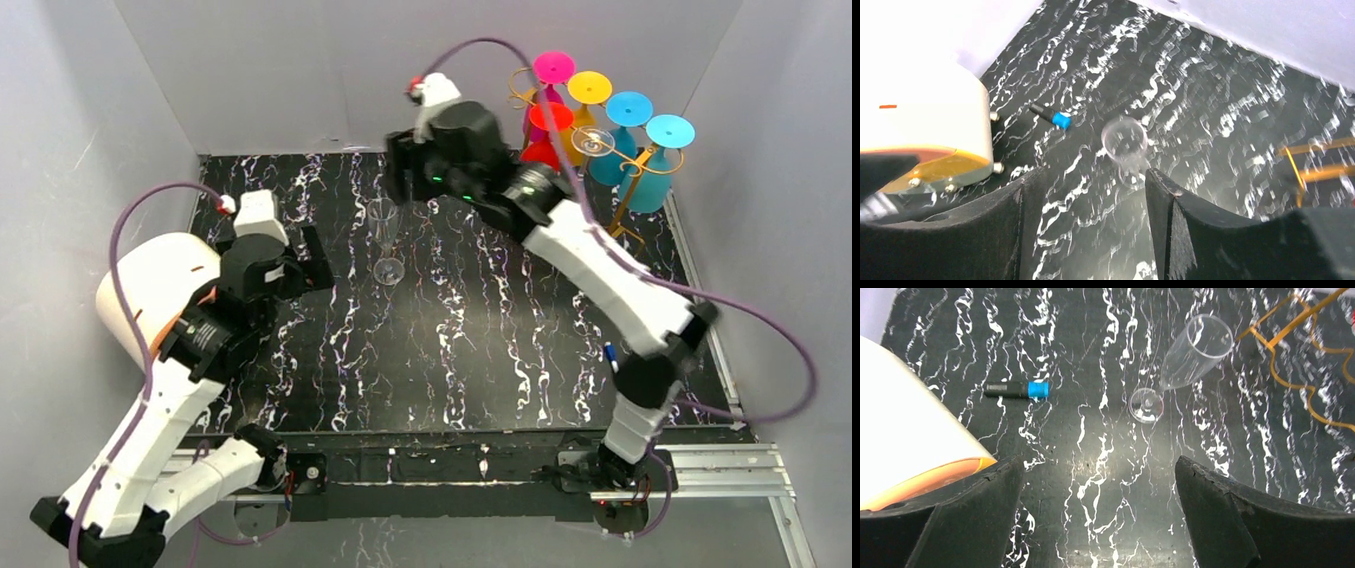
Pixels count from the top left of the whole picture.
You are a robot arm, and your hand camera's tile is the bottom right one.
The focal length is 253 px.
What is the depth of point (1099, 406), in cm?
45.0
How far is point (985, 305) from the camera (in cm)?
46.8
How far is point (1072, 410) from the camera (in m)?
0.441
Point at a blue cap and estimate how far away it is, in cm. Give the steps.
Pixel: (1039, 390)
Opposite edges: (1028, 389), (1048, 389)
Apparent span = 1048 − 1028 = 20 px
Physical span ≈ 3.3 cm
Depth = focal length × physical span ÷ apparent span = 253 × 3.3 ÷ 20 = 41.7 cm
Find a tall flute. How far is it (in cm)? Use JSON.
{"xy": [1190, 355], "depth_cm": 26.8}
